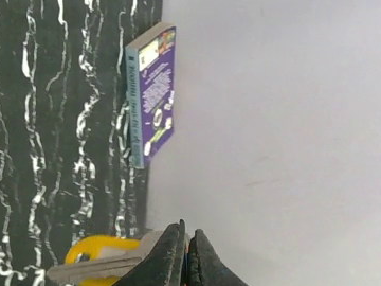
Compare the spot at (42, 273) with the spot at (256, 88): which one is closer to the camera?
=> The closer one is the spot at (42, 273).
Compute the depth of the spot at (193, 166) in camera coordinates. In millimetres, please. Roughly is fine.
=> It's about 787 millimetres away.
How far is the spot at (238, 86) from me, looking through this camera (millimetres)? Roughly is fine.
=> The spot at (238, 86) sits about 727 millimetres away.
distance from camera to the spot at (212, 208) (millimetres)? Roughly is fine.
=> The depth is 800 millimetres.
